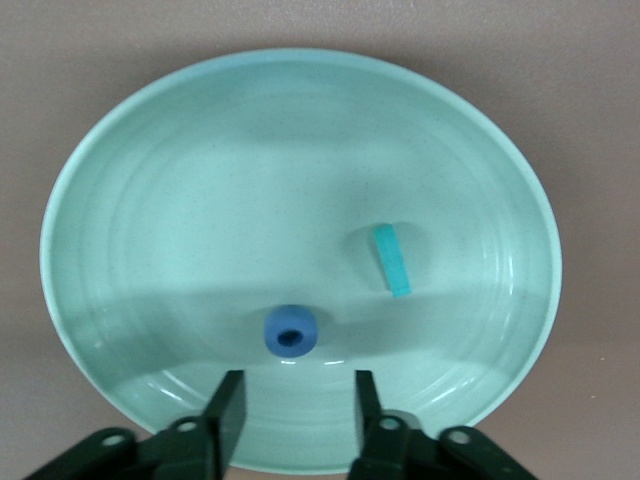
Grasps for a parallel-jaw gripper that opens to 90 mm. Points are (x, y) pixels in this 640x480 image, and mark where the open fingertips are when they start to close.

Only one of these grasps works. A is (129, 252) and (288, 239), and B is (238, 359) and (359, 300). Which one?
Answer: B

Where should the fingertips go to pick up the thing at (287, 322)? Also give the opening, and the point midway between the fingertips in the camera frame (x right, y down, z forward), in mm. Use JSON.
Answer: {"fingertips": [[239, 325], [339, 330]], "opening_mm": 46, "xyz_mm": [-15, 39, 179]}

